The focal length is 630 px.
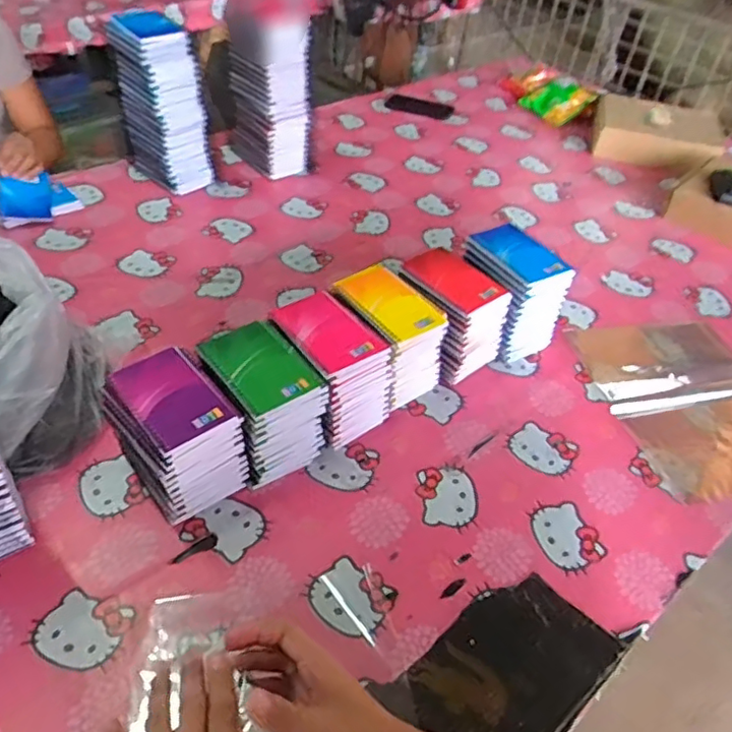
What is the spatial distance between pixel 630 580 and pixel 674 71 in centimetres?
162.1

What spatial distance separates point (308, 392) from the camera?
68.4 cm

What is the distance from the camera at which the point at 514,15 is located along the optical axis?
207.9 centimetres

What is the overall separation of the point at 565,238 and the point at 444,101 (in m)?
0.630

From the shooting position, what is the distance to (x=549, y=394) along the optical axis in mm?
902

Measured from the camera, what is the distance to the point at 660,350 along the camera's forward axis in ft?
3.322

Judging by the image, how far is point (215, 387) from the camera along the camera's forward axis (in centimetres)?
67.5

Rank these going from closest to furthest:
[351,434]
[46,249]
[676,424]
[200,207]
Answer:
1. [351,434]
2. [676,424]
3. [46,249]
4. [200,207]

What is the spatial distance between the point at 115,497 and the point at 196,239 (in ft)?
1.771

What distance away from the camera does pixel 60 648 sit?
59.4 centimetres

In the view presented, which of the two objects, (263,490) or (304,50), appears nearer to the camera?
(263,490)

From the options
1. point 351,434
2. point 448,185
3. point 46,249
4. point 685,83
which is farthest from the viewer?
point 685,83

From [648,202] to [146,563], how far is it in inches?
49.38

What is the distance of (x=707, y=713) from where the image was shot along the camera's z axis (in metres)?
1.787

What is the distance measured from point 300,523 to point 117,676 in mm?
229

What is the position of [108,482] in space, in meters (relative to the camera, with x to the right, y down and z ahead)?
(-0.297, 0.134, 0.728)

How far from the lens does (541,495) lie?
2.532 ft

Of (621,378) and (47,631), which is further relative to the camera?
(621,378)

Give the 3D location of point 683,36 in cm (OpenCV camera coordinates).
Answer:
(84.1, -87.3, 167.3)

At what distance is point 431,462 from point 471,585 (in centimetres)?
16.6

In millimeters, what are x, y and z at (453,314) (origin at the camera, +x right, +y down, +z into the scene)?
(112, -65, 803)

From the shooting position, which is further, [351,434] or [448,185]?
[448,185]

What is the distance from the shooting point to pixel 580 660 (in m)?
0.633
